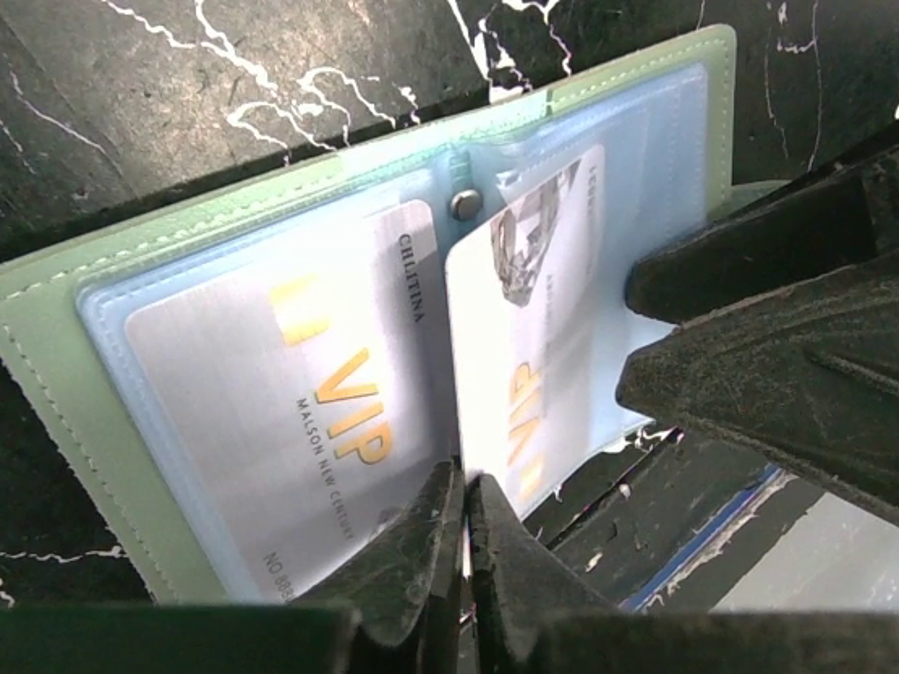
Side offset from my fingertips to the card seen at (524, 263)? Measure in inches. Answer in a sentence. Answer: That's 0.5 in right.
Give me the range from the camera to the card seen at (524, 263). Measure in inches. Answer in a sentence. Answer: It's roughly 5.5 in from the lens.
